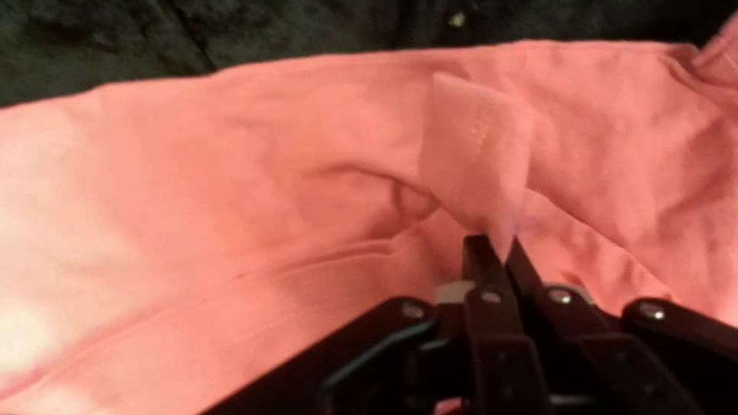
Compute the depth of the surface at <60, 115> in camera coordinates. Measure in centimetres. Return JSON.
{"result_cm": 18.4}
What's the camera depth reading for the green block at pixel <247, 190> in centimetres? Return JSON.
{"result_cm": null}
Locate the pink cloth with one point. Return JSON.
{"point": [132, 223]}
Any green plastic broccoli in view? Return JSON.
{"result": false}
From this vantage point, how far off is the surface at <354, 156> in centimetres? Return JSON.
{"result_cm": 18.4}
